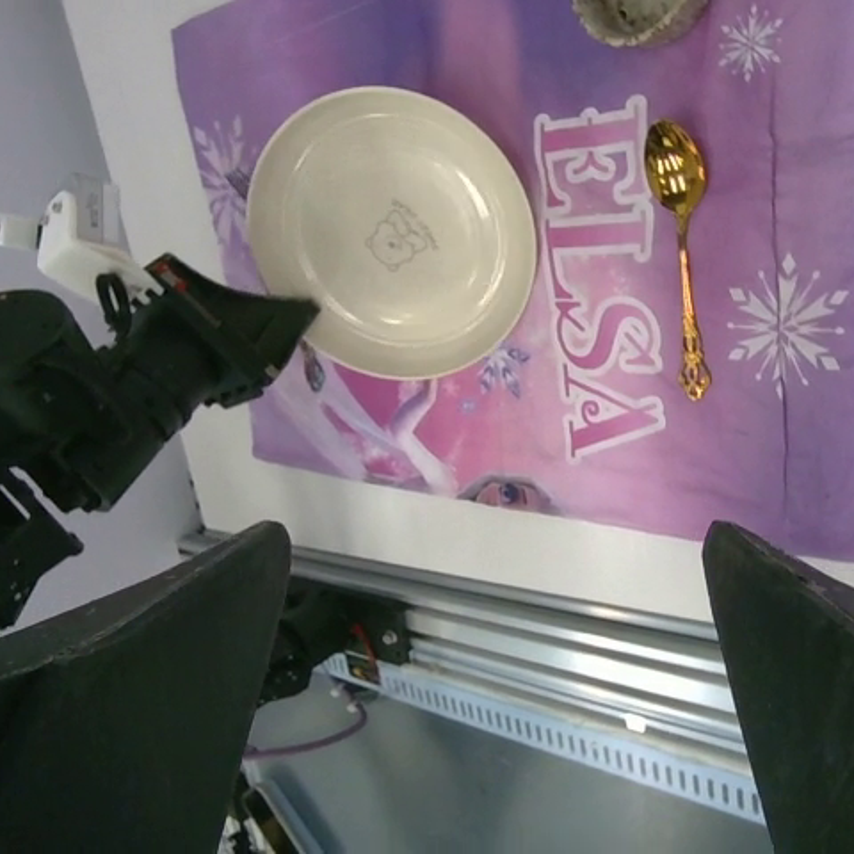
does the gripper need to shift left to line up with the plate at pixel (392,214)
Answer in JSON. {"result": true}
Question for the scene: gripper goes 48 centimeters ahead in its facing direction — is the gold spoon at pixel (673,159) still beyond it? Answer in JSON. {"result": false}
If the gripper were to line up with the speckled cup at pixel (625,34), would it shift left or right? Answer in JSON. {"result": "right"}
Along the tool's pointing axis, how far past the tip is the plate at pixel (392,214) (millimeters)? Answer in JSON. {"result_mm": 356}
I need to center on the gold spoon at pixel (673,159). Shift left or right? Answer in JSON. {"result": "right"}
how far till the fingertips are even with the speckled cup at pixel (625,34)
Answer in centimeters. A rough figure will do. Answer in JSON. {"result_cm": 33}
